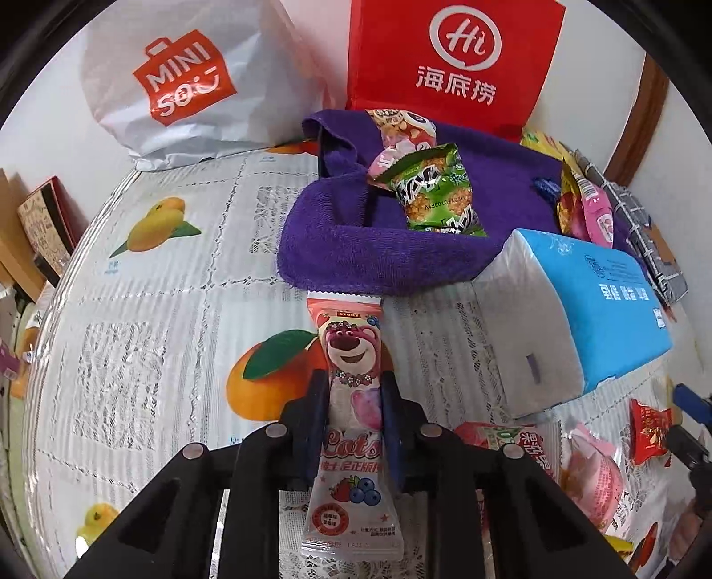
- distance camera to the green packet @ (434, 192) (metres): 0.147
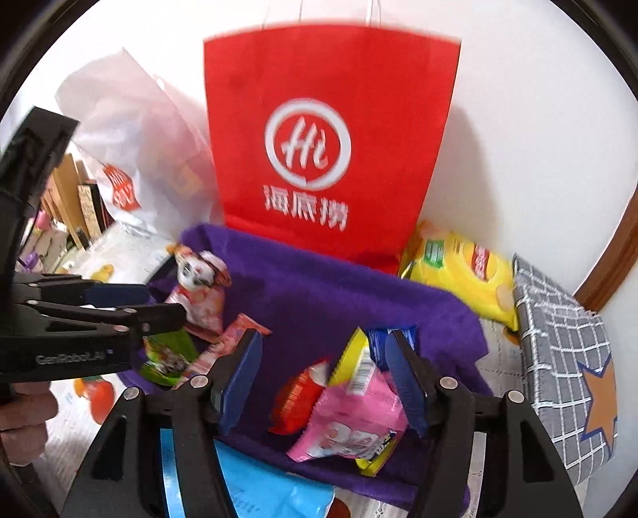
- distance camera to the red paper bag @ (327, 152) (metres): 0.194
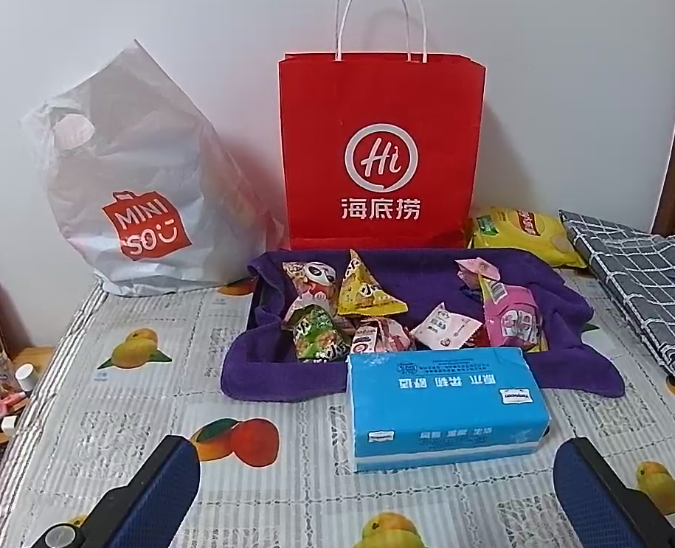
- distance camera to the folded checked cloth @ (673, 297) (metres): 0.500
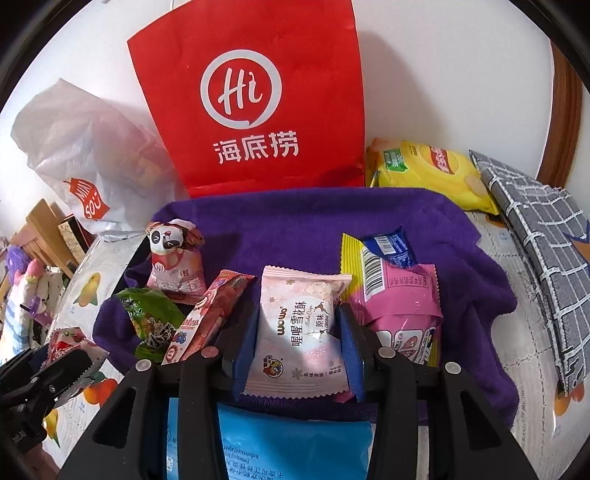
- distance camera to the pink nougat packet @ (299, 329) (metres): 0.104
